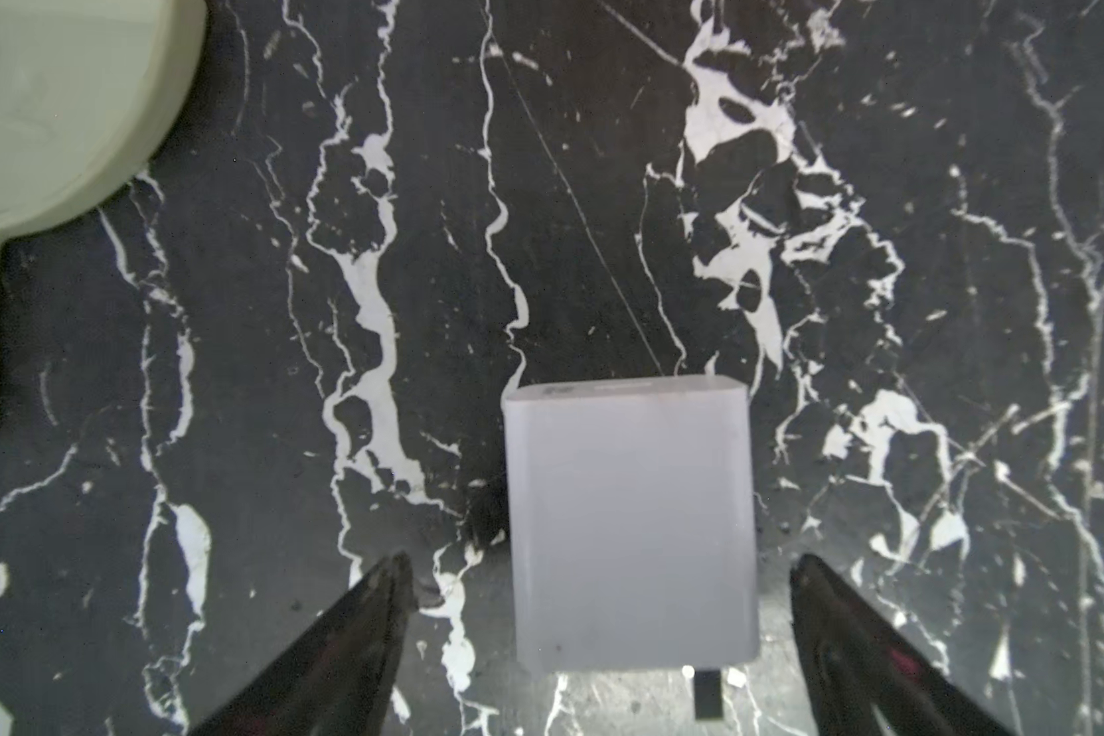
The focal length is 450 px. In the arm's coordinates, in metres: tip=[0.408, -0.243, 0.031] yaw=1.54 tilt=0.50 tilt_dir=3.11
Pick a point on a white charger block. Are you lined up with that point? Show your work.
White charger block: at (630, 525)
Going straight down, the gripper lands at: (602, 580)
Error right in the image ≈ 0.006 m
Error up in the image ≈ 0.013 m
Image right, in the arm's axes = (cos(yaw), sin(yaw)) = (cos(1.54), sin(1.54)) = (0.031, 1.000)
Image up, in the arm's axes = (-sin(yaw), cos(yaw)) = (-1.000, 0.031)
Move = error right × image right + error up × image up = 0.006 × (0.031, 1.000) + 0.013 × (-1.000, 0.031) = (-0.013, 0.006) m
Target = tip + move = (0.408, -0.243) + (-0.013, 0.006) = (0.395, -0.237) m
Distance to move = √((-0.013)² + 0.006²) = 0.014 m
Lined up (within 0.02 m)? 0.014 < 0.02, so yes
